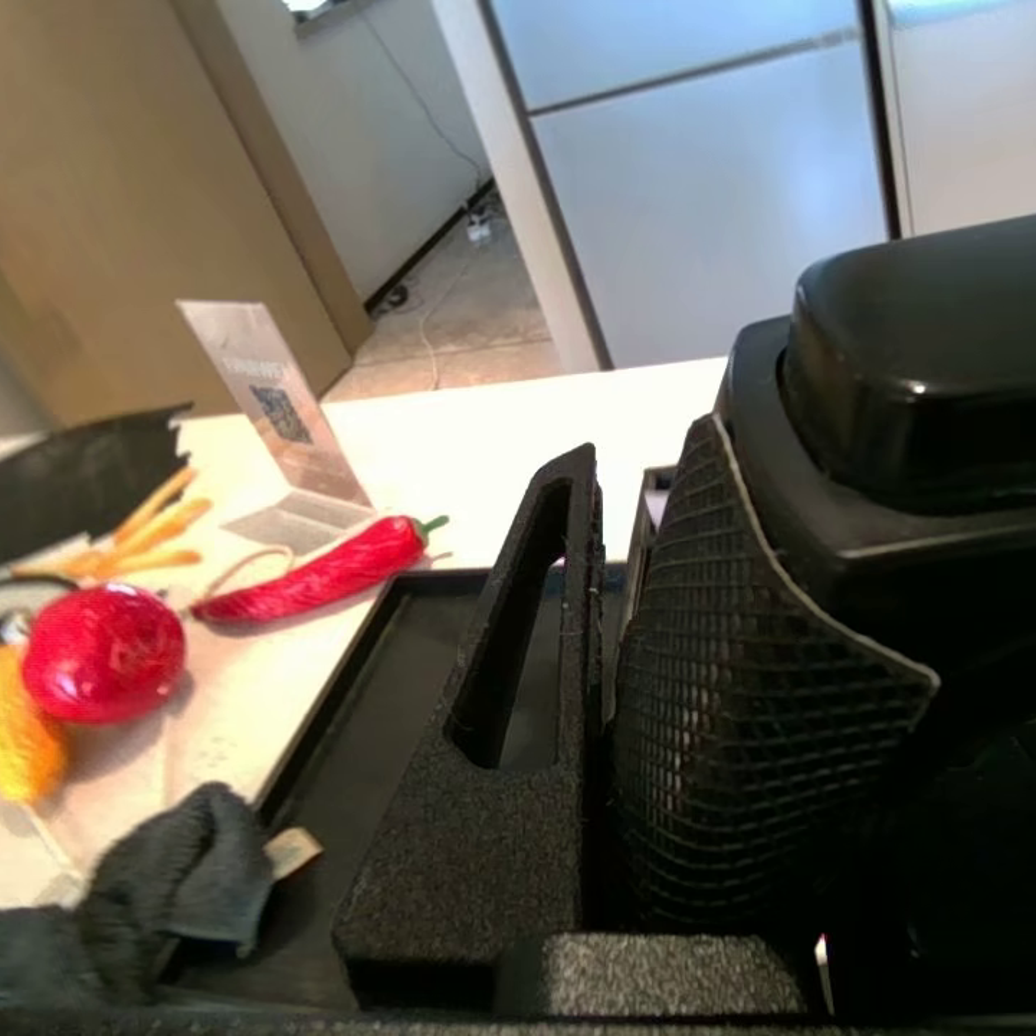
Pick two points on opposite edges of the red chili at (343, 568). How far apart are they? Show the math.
Real span ≈ 15.3 cm
Edges: (222, 624), (448, 520)
Span in pixels = √((448 − 222)² + (624 − 520)²) = 249 px
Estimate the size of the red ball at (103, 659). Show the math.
Real span ≈ 7.3 cm
Edges: (103, 586), (103, 723)
Span in pixels = 723 − 586 = 137 px
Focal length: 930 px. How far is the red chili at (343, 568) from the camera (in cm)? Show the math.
Distance from the camera = focal length × real span ÷ span in pixels = 930 × 15.3 ÷ 249 = 57.1 cm
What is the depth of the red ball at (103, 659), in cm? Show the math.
Distance from the camera = focal length × real span ÷ span in pixels = 930 × 7.3 ÷ 137 = 49.6 cm
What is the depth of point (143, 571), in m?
0.664
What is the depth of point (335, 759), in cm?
45.2
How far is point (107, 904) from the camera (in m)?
0.382
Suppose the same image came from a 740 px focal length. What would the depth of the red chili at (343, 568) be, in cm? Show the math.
Distance from the camera = focal length × real span ÷ span in pixels = 740 × 15.3 ÷ 249 = 45.5 cm
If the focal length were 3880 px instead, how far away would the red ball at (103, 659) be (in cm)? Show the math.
Distance from the camera = focal length × real span ÷ span in pixels = 3880 × 7.3 ÷ 137 = 206.7 cm
